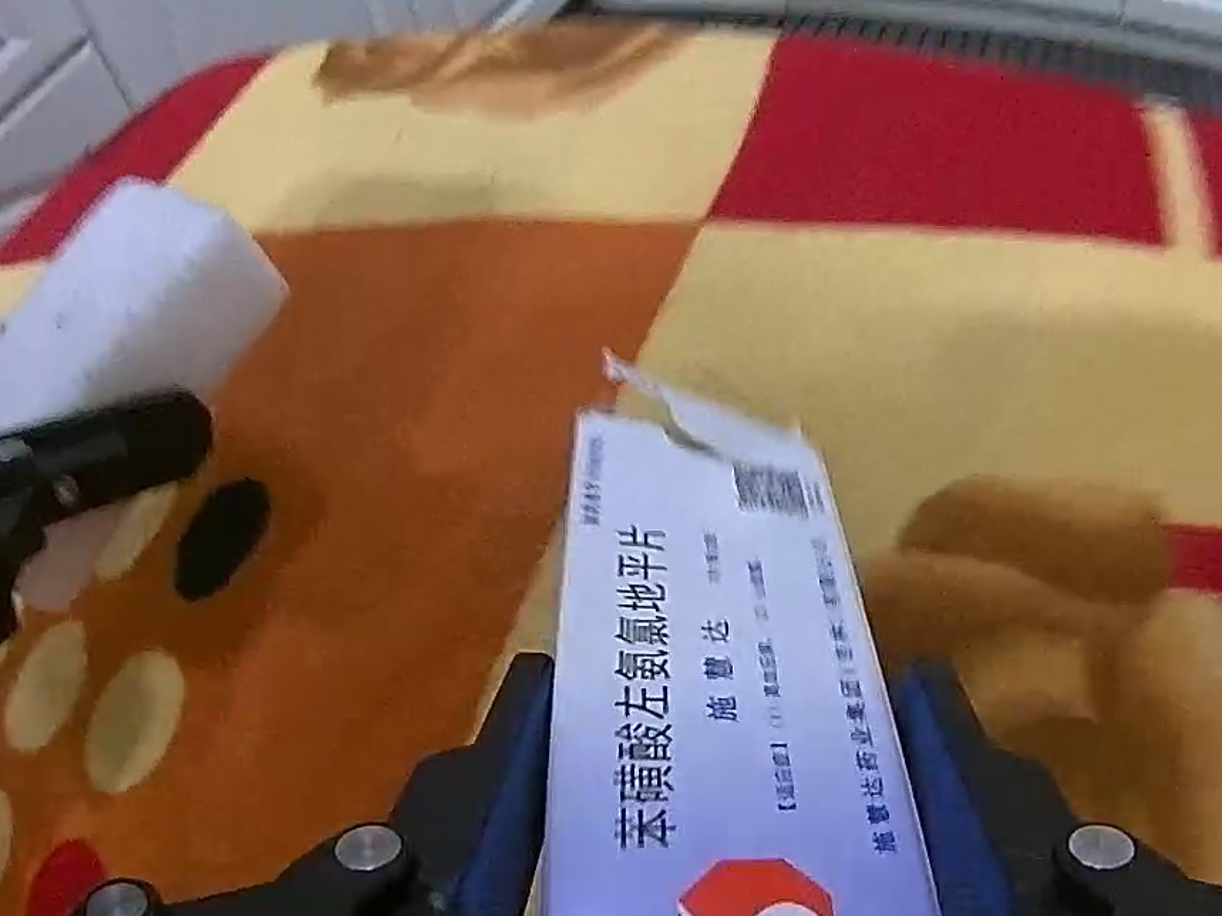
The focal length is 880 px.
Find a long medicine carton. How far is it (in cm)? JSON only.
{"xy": [730, 730], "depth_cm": 10.3}
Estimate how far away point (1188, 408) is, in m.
0.178
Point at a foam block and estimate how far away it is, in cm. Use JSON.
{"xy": [125, 303], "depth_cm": 13.7}
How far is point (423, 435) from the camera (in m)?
0.205
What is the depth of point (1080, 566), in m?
0.162
